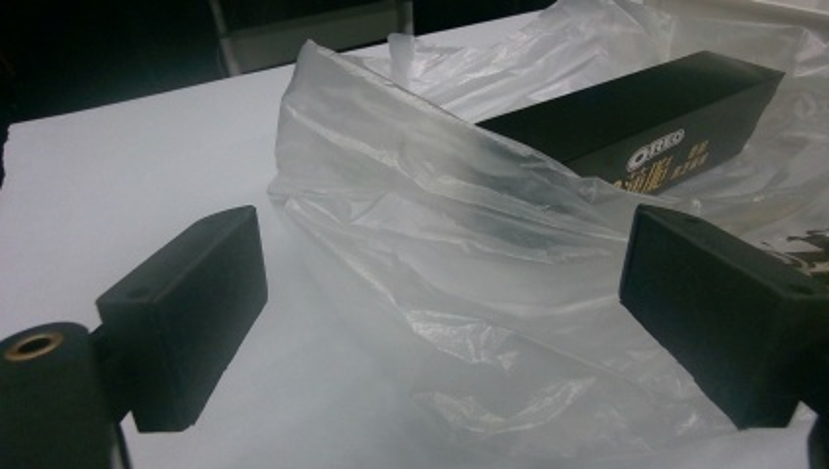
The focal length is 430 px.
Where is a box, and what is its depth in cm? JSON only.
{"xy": [640, 131], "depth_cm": 19.7}
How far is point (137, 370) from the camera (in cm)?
6.6
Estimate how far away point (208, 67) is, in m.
1.600
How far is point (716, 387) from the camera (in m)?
0.077
